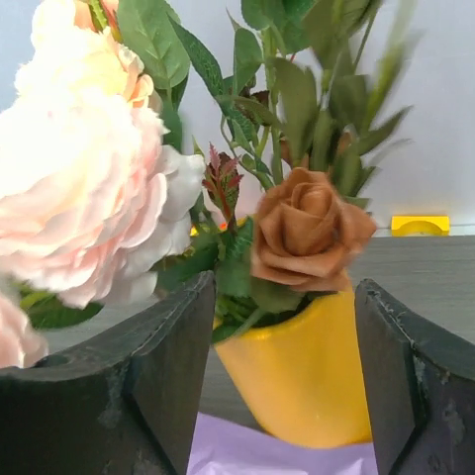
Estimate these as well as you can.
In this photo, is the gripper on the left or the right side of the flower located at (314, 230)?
Left

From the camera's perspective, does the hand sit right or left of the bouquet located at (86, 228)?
Right

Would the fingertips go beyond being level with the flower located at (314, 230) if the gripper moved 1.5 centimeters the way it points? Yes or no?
No

